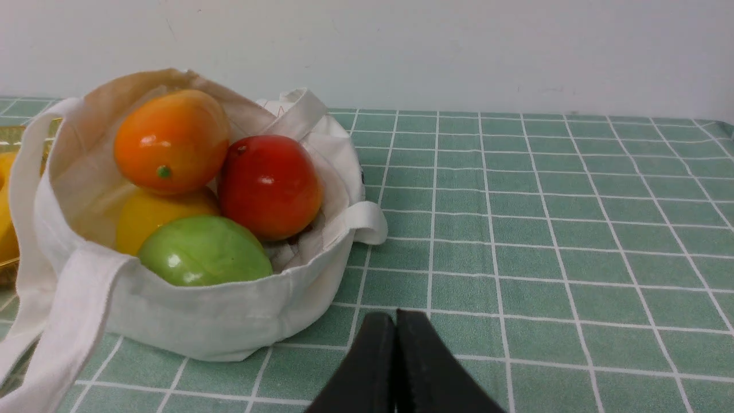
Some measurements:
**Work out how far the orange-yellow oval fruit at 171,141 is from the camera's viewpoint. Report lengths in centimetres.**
~29.4 centimetres

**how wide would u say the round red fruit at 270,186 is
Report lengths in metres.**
~0.074 metres

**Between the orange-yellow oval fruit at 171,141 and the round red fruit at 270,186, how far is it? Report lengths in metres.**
~0.075 metres

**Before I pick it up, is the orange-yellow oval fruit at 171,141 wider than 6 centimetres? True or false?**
True

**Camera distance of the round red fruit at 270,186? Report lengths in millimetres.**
~351 millimetres

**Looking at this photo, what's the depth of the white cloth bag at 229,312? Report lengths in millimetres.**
~260 millimetres

